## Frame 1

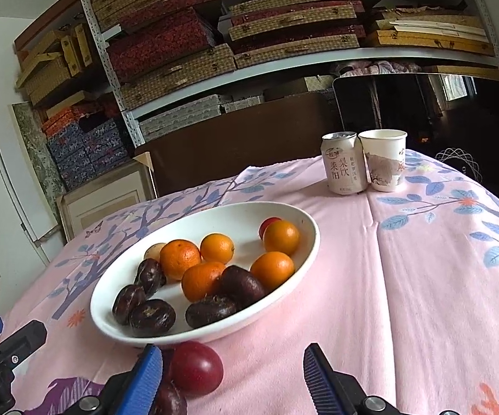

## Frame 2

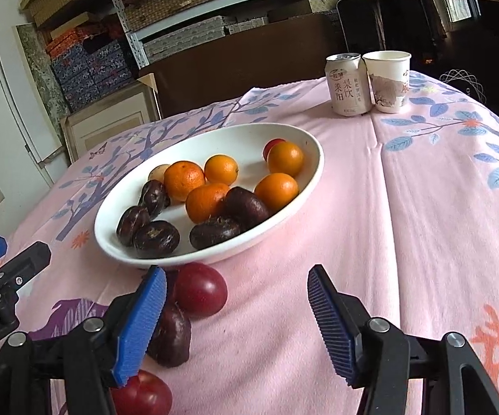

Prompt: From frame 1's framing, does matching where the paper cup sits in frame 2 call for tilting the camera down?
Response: Yes.

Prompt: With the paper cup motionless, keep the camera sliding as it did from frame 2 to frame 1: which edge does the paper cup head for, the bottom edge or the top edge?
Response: The bottom edge.

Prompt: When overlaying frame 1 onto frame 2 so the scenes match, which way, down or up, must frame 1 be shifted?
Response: Up.

